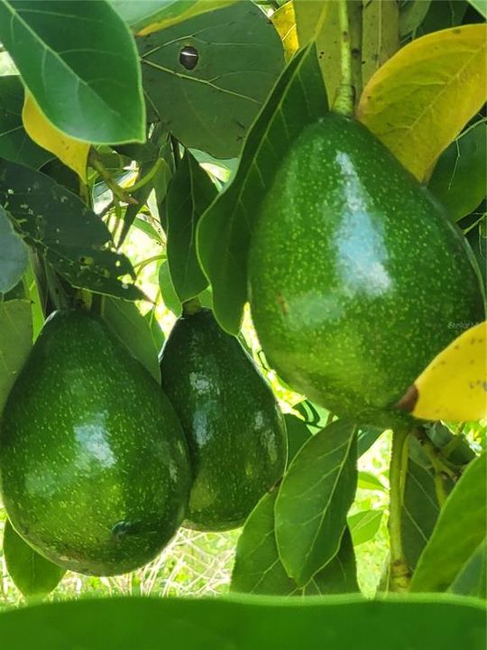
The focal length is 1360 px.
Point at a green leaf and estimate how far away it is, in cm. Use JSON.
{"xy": [254, 183], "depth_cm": 66.5}
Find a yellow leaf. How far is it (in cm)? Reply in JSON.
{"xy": [427, 95], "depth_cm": 65.9}
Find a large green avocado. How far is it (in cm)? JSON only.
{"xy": [356, 273], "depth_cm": 61.0}
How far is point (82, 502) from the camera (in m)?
0.734
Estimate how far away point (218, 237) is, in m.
0.658
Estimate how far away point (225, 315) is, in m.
0.679
